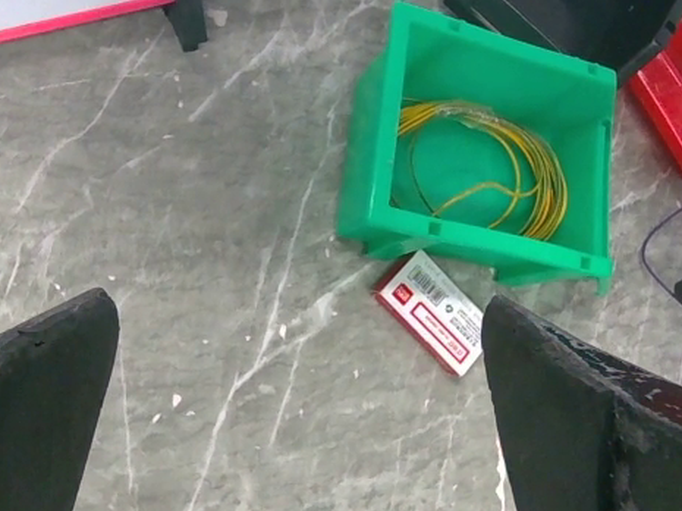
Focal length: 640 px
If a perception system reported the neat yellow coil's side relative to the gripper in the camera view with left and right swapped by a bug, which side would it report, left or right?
left

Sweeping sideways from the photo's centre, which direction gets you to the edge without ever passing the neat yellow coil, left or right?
left

